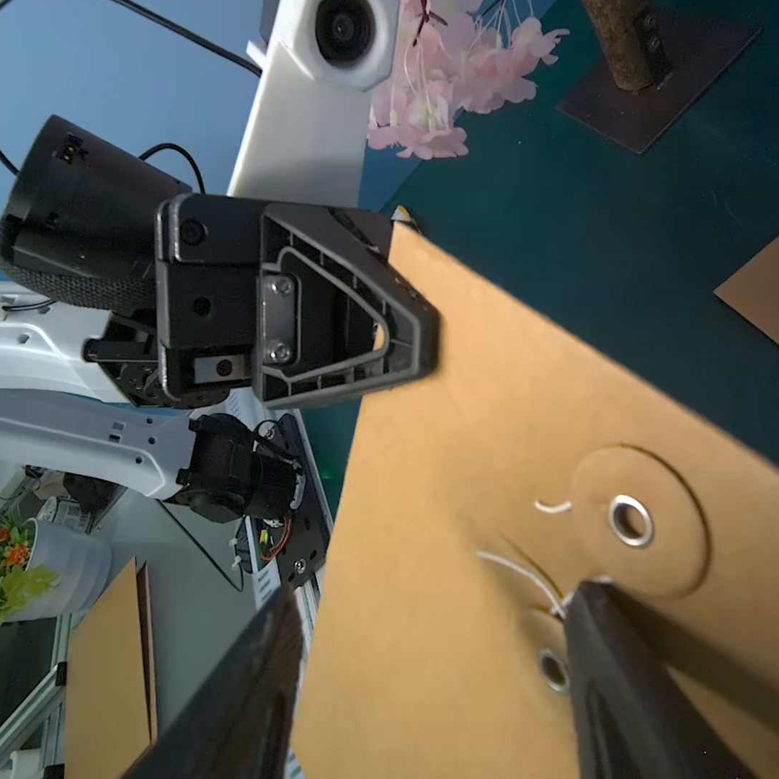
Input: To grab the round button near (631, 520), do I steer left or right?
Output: right
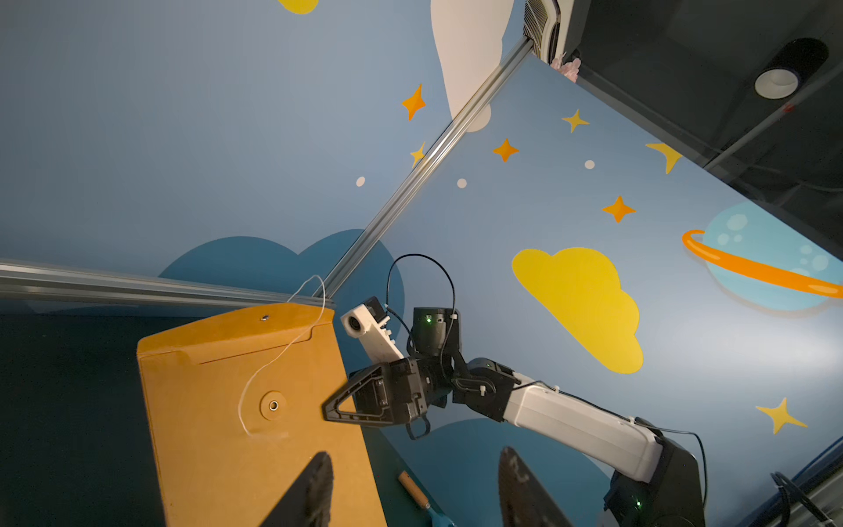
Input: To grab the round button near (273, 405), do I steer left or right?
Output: left
